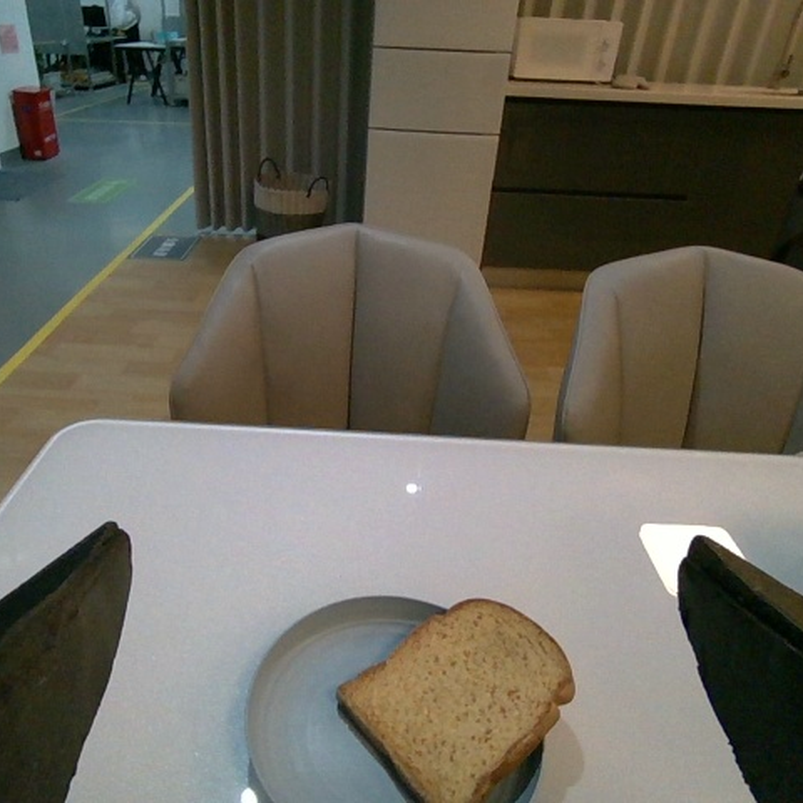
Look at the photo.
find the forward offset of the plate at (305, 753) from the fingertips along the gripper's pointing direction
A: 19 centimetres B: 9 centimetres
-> A
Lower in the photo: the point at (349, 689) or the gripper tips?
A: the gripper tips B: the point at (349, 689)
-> B
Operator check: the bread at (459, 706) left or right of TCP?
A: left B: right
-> B
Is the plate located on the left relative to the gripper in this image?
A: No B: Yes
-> B
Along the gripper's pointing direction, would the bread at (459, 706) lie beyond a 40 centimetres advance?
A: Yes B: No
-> B
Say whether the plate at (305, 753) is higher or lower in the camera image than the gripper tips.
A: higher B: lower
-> B
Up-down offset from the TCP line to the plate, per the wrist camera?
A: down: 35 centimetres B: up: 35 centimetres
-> A
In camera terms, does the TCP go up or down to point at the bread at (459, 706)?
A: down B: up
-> A
